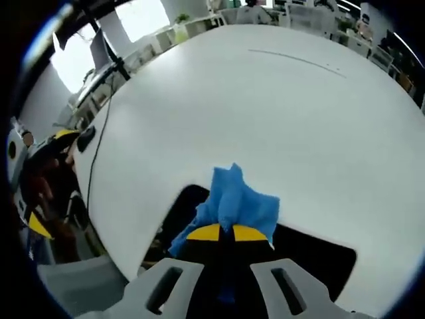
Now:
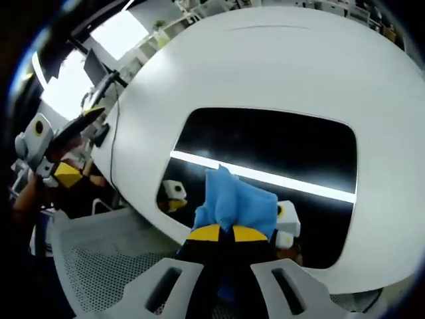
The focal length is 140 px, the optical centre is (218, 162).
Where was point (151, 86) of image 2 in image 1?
[148, 99]
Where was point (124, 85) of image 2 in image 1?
[126, 77]
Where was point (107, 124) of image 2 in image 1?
[93, 128]
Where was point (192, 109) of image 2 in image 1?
[189, 176]
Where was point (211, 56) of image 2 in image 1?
[229, 86]
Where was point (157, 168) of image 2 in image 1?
[139, 236]
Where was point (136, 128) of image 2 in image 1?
[119, 159]
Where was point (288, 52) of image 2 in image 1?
[327, 117]
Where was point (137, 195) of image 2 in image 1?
[116, 249]
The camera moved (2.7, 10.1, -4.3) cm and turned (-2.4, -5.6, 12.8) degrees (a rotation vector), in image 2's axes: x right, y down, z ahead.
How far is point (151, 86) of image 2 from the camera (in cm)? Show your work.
Match in image 1: (148, 99)
Lens distortion: too large to triangulate
Depth ≈ 33.6 cm
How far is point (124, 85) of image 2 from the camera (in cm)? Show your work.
Match in image 1: (126, 77)
Lens distortion: too large to triangulate
Depth ≈ 68.2 cm
